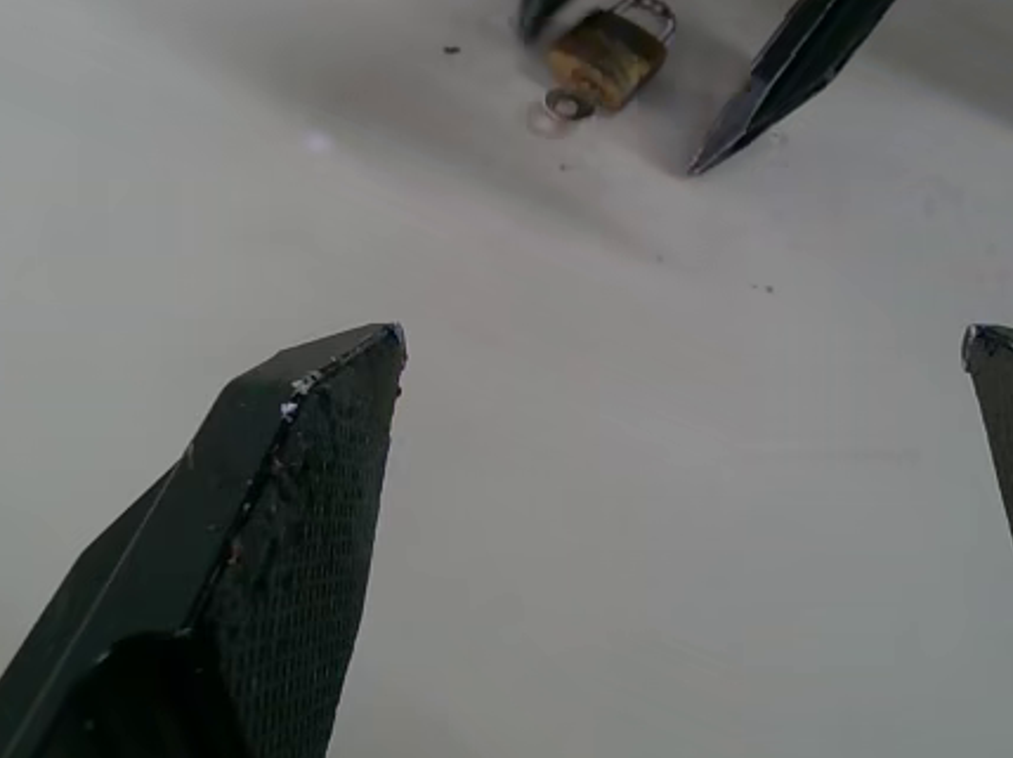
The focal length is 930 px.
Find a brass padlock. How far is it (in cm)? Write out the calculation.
Location: (603, 62)
Opposite edges: (577, 26), (638, 88)
Size in the image = sqrt((638 - 577)^2 + (88 - 26)^2) = 87 px
Real size: about 2.3 cm
Distance from the camera = focal length * real size / size in the image = 930 * 2.3 / 87 = 24.6 cm
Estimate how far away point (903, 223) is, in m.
0.233
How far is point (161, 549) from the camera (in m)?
0.062
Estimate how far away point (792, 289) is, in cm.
21.5
